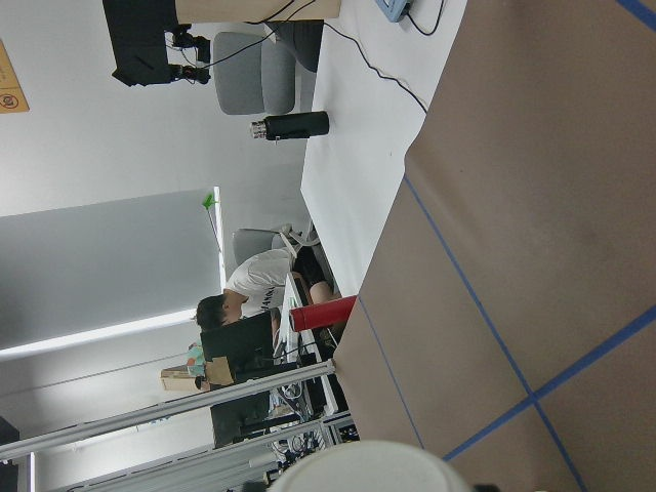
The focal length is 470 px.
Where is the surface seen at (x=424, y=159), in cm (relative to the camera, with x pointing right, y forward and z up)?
(14.7, 72.9, 13.1)

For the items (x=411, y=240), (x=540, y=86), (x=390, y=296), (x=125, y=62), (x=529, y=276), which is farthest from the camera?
(x=125, y=62)

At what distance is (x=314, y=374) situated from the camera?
4.526 ft

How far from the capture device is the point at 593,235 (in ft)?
1.529

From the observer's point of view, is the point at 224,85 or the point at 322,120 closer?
the point at 322,120

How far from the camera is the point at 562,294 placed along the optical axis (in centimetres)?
51.9

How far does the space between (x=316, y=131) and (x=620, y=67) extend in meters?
1.049

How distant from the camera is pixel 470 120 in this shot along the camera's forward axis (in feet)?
2.004

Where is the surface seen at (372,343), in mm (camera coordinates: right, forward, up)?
(100, 1097, -230)

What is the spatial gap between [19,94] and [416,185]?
8.197 ft

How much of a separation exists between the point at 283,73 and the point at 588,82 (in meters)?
2.277

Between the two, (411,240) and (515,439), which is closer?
(515,439)

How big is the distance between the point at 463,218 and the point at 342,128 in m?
0.715

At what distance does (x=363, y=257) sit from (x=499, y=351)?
708 millimetres

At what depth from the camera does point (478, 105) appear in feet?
1.944

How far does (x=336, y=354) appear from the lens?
1.388 metres

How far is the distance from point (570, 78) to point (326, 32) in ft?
3.170

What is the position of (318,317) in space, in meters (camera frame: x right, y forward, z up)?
(-0.030, 1.300, -0.200)

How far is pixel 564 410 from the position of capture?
54.8 centimetres

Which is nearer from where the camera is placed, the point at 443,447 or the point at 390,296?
the point at 443,447

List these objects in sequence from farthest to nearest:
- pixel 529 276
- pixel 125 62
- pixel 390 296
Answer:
pixel 125 62 → pixel 390 296 → pixel 529 276

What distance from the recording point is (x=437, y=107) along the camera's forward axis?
0.677 meters

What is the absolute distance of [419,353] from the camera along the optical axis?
877 mm
